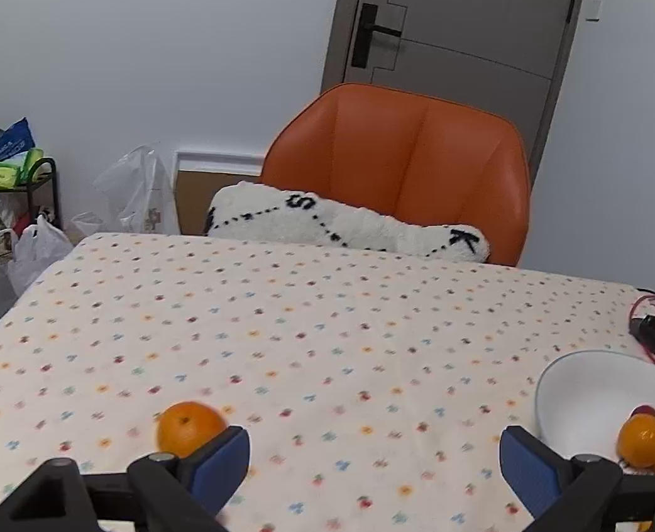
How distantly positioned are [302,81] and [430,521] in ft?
5.128

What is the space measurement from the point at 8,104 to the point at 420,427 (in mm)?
1938

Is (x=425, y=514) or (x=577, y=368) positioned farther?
(x=577, y=368)

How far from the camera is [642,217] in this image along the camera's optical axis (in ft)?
3.624

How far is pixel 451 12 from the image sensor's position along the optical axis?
4.760 feet

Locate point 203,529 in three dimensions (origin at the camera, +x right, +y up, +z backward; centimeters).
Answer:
(-2.2, -4.3, -6.7)

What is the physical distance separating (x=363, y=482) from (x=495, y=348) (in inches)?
7.66

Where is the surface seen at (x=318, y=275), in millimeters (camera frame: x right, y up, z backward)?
(-9, -9, -456)

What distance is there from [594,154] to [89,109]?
178.2 centimetres

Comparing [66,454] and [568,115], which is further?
[568,115]

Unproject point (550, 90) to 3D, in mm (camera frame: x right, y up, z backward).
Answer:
(834, 704, -1579)

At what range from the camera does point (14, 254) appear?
128.5 centimetres

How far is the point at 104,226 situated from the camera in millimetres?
1510

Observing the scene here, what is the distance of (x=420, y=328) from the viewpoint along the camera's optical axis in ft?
1.295

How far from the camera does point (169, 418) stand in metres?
0.226

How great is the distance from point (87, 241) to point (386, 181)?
21.32 inches

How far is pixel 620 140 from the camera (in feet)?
3.976

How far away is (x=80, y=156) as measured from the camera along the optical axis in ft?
5.244

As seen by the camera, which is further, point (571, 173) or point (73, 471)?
point (571, 173)

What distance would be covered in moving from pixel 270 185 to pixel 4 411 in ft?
2.084

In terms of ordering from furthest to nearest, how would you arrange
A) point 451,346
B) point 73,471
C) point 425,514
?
point 451,346 → point 425,514 → point 73,471

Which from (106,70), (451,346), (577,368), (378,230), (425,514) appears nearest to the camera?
(425,514)

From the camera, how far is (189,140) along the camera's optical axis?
162.5 cm
